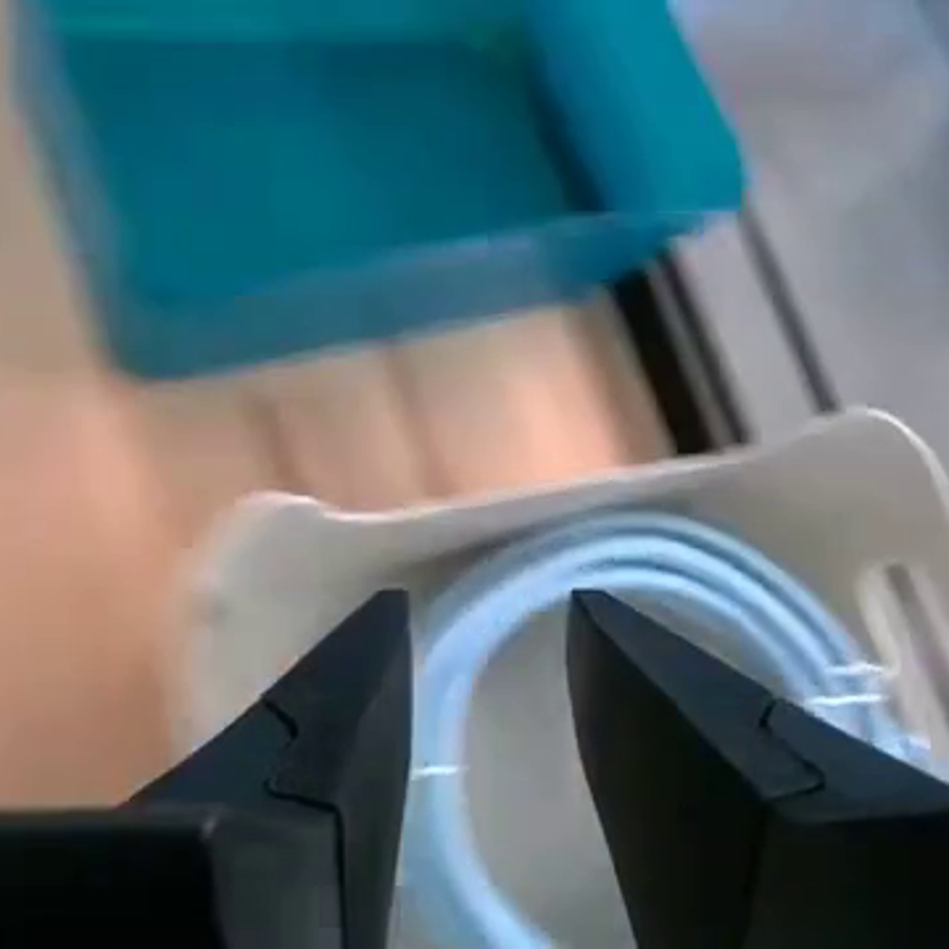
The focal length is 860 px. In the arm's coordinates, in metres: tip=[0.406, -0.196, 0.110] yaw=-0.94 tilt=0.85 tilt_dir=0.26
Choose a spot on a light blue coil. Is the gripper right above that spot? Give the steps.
Light blue coil: pixel (662, 562)
Spot straight below the gripper: (279, 728)
Gap right in the image ~ 0.086 m
Gap up in the image ~ 0.042 m
Image right, in the arm's axes = (cos(yaw), sin(yaw)) = (cos(-0.94), sin(-0.94)) = (0.590, -0.808)
Image up, in the arm's axes = (-sin(yaw), cos(yaw)) = (0.808, 0.590)
Move = gap right * image right + gap up * image up = 0.086 * (0.590, -0.808) + 0.042 * (0.808, 0.590) = (0.085, -0.045) m
Target = tip + move = (0.406, -0.196) + (0.085, -0.045) = (0.491, -0.241) m
Length of the move = sqrt(0.085**2 + (-0.045)**2) = 0.096 m
Lined up (within 0.02 m)? 0.096 >= 0.02, so no
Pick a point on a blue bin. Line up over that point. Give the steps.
Blue bin: pixel (359, 170)
Spot straight below the gripper: (279, 728)
Gap right in the image ~ 0.011 m
Gap up in the image ~ 0.171 m
Image right, in the arm's axes = (cos(yaw), sin(yaw)) = (cos(-0.94), sin(-0.94)) = (0.590, -0.808)
Image up, in the arm's axes = (-sin(yaw), cos(yaw)) = (0.808, 0.590)
Move = gap right * image right + gap up * image up = 0.011 * (0.590, -0.808) + 0.171 * (0.808, 0.590) = (0.145, 0.092) m
Target = tip + move = (0.406, -0.196) + (0.145, 0.092) = (0.551, -0.104) m
Length of the move = sqrt(0.145**2 + 0.092**2) = 0.172 m
Lined up already (within 0.02 m)? 0.172 >= 0.02, so no
